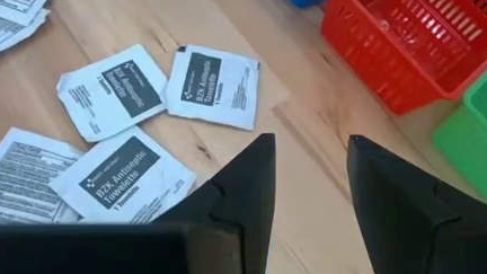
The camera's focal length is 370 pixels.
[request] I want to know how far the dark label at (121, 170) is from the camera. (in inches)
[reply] About 7.5 inches from the camera.
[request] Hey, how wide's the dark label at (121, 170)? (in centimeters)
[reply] 1.9 centimeters
